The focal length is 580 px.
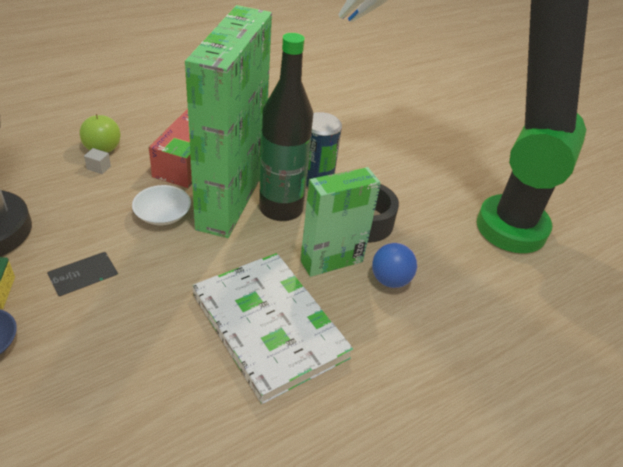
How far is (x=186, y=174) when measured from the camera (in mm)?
979

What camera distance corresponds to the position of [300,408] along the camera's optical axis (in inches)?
28.17

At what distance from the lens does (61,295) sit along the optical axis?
80.7 cm

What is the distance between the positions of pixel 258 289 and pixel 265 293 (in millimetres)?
13

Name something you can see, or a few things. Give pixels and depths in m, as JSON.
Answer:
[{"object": "book", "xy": [271, 326], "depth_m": 0.775}, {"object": "can", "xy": [324, 145], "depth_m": 0.960}, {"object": "block", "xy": [97, 161], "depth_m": 0.988}, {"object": "bowl", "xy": [161, 205], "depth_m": 0.956}]

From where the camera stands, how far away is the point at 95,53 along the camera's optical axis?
4.303 feet

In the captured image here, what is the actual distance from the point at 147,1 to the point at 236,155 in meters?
0.909

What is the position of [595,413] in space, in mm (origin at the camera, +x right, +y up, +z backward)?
(366, -232, -748)

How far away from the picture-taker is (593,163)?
1169 mm

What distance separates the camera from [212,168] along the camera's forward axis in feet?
2.725

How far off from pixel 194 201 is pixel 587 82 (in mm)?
1069

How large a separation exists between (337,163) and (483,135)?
337mm

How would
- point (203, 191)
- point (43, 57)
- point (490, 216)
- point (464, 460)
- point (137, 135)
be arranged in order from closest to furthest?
1. point (464, 460)
2. point (203, 191)
3. point (490, 216)
4. point (137, 135)
5. point (43, 57)

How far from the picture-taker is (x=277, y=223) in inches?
37.59

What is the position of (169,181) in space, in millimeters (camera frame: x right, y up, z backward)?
(-246, 90, -1003)

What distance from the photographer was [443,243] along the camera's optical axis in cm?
95.7

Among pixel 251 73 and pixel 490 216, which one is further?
pixel 490 216

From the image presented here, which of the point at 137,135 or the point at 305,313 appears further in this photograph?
the point at 137,135
